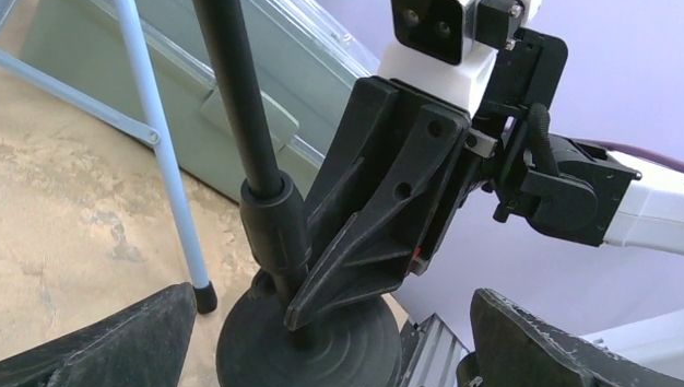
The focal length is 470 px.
The distance from the camera to pixel (396, 209) is 22 cm.
Looking through the camera, pixel (441, 257) is about 73 cm away.
Depth-wise, of pixel (302, 115) and pixel (368, 376), the nearer is pixel (368, 376).
The distance from the camera to pixel (368, 259) is 23 cm.
Going straight from pixel (441, 257) to pixel (450, 164) covers 52 cm.
